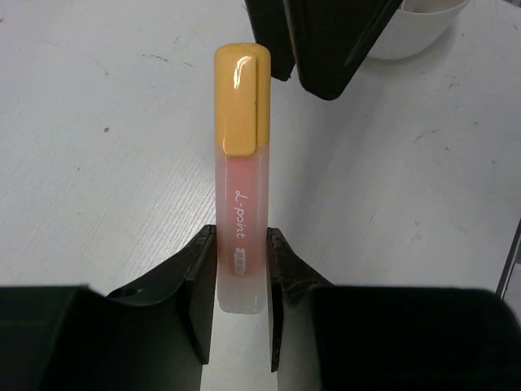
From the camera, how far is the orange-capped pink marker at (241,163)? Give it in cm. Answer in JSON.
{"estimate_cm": 13.2}
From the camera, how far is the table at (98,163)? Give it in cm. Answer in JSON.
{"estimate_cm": 36.9}
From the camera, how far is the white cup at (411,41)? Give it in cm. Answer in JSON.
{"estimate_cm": 34.5}
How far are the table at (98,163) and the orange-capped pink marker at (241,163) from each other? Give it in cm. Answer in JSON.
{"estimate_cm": 29.6}
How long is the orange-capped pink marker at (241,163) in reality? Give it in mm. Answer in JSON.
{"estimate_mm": 117}
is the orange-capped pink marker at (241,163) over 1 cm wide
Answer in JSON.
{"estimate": true}
